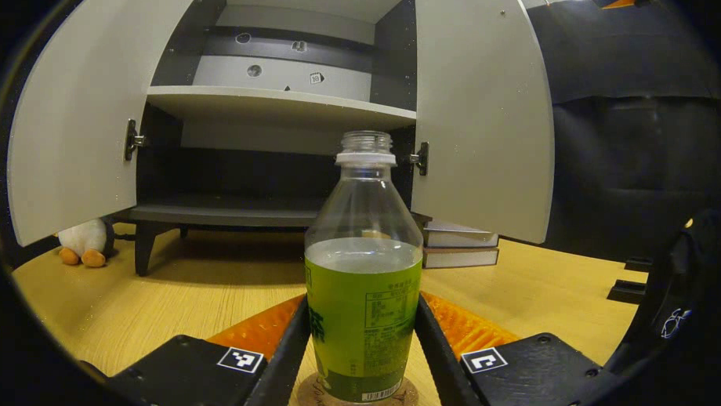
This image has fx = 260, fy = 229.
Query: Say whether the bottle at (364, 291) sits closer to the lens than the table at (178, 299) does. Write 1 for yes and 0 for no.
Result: 1
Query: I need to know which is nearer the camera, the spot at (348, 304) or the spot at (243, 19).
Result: spot at (348, 304)
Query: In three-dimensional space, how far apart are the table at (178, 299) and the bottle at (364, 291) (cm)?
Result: 32.1
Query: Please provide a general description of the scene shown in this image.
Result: A clear plastic bottle with a green label stands between the dark jaws of a gripper on a light wooden surface. Behind it is a small cabinet with both of its pale doors open. A plush toy with orange feet lies to the left, and stacked books or boxes are visible to the right behind the bottle.
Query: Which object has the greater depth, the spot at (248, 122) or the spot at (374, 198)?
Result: spot at (248, 122)
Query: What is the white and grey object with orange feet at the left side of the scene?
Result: A plush toy
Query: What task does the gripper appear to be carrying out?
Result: The gripper appears to be grasping or releasing a plastic bottle in front of an open cabinet.
